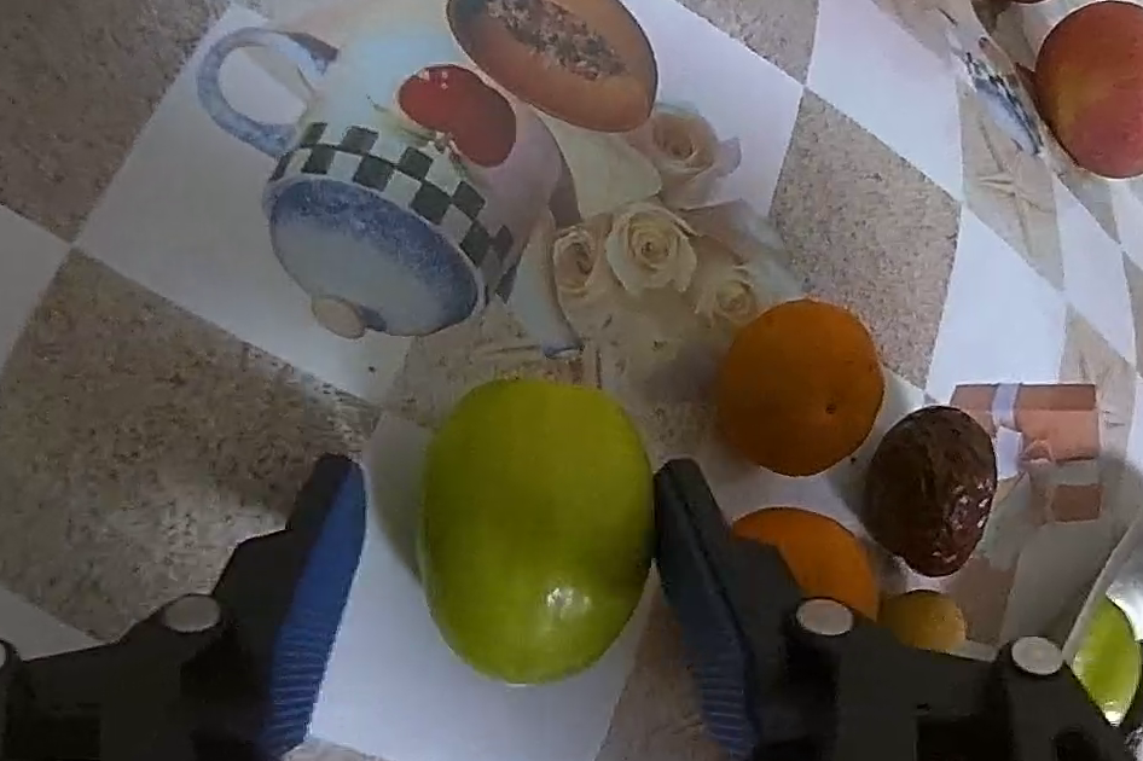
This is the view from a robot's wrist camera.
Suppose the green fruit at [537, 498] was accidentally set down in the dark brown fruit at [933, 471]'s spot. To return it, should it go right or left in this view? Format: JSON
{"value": "left"}
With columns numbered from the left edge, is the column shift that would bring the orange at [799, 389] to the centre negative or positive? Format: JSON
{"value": "negative"}
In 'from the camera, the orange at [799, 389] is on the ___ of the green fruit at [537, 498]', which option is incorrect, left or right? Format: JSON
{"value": "left"}
